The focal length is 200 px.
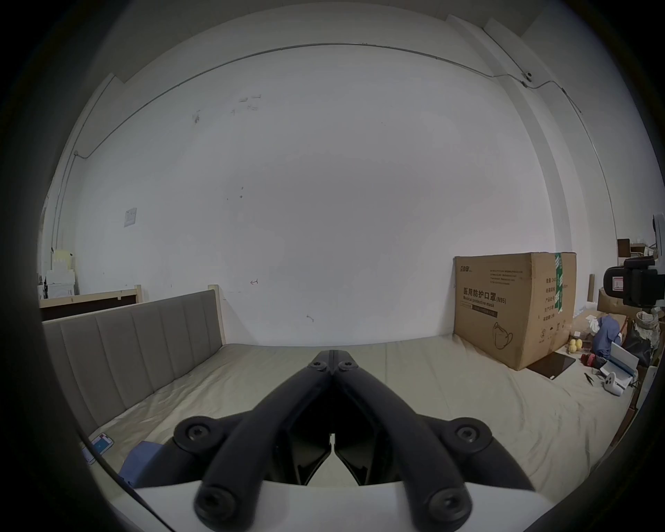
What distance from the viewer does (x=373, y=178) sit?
3.624 ft

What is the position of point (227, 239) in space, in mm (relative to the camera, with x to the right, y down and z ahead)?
(-675, -174, 1130)

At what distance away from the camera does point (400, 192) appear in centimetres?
110.0

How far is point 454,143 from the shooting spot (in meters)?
1.07

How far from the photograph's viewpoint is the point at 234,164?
1.13m

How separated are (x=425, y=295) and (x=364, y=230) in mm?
540

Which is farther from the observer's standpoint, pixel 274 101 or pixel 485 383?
pixel 274 101

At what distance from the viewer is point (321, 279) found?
1.12m

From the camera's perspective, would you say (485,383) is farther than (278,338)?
No

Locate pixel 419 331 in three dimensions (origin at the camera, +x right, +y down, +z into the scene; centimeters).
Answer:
(54.1, 40.3, 110.8)

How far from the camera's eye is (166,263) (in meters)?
1.14

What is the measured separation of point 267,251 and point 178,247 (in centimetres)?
73.0

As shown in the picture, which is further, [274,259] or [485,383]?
[274,259]

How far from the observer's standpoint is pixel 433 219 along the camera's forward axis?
3.592 ft

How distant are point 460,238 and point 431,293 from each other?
1.340ft

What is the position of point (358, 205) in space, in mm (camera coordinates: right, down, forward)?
(148, -359, 1111)

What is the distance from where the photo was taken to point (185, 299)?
794 millimetres

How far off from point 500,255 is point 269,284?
1.24m

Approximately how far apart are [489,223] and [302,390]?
1.53m

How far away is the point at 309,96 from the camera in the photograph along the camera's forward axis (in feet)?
3.66

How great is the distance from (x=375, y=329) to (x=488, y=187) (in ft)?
4.24
